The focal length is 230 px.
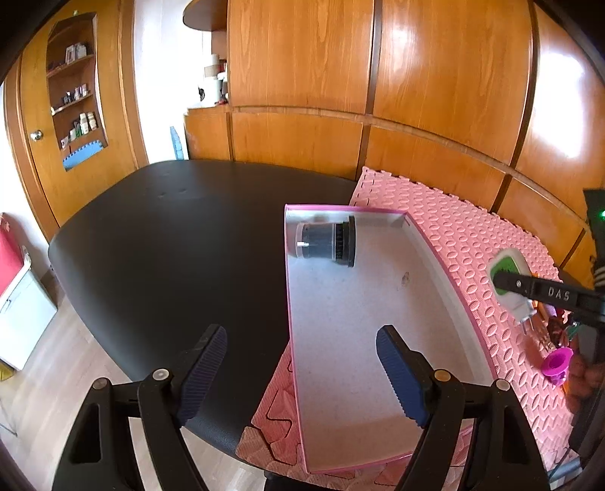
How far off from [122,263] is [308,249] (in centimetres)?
32.0

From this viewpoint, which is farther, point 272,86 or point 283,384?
point 272,86

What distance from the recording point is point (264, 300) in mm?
268

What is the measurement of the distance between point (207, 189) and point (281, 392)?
0.467 m

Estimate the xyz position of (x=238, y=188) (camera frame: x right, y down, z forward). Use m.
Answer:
(-0.140, -0.169, 0.489)

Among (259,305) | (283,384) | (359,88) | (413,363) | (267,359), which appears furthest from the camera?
(359,88)

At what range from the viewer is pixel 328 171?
574mm

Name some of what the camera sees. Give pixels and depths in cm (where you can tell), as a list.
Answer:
- black table (169,246): 34.3 cm
- magenta cup (556,361)
- pink-rimmed white tray (363,332): 21.1 cm

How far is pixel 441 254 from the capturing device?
0.309m

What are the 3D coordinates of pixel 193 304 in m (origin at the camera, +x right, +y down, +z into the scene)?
(-0.132, 0.050, 0.262)

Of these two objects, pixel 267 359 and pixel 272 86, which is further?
pixel 272 86

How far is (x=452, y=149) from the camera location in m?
0.406

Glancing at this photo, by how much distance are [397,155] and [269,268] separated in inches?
16.33

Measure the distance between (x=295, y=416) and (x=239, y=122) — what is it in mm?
681

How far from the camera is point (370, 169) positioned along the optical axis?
51.1cm

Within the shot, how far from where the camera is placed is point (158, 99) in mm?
1054

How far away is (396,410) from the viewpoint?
15.6 cm

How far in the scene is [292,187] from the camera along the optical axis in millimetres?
491
